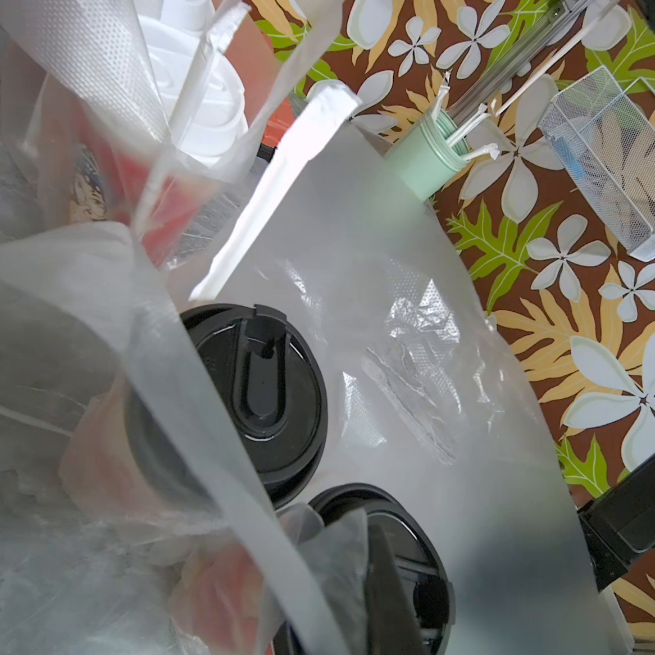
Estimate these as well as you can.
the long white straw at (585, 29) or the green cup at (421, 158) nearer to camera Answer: Should be the green cup.
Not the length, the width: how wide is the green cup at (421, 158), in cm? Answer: I'd say 12.8 cm.
